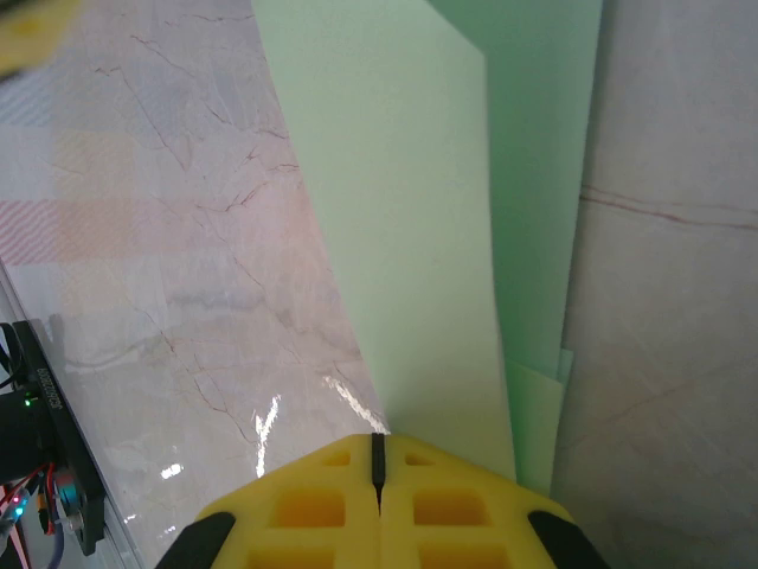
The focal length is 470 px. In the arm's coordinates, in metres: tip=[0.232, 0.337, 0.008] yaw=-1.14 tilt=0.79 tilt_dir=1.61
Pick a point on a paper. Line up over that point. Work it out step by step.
Paper: at (416, 213)
Where the gripper would land: (394, 453)
Error right in the picture ~ 0.008 m
Error up in the picture ~ 0.049 m
Picture right, in the arm's axes = (cos(yaw), sin(yaw)) = (cos(-1.14), sin(-1.14)) = (0.418, -0.909)
Picture up, in the arm's axes = (-sin(yaw), cos(yaw)) = (0.909, 0.418)
Move = error right * picture right + error up * picture up = 0.008 * (0.418, -0.909) + 0.049 * (0.909, 0.418) = (0.048, 0.013) m
New position = tip + move = (0.232, 0.337) + (0.048, 0.013) = (0.280, 0.350) m
Length of the move = sqrt(0.048**2 + 0.013**2) = 0.050 m
Lined up to begin with (within 0.02 m)? 0.050 >= 0.02, so no
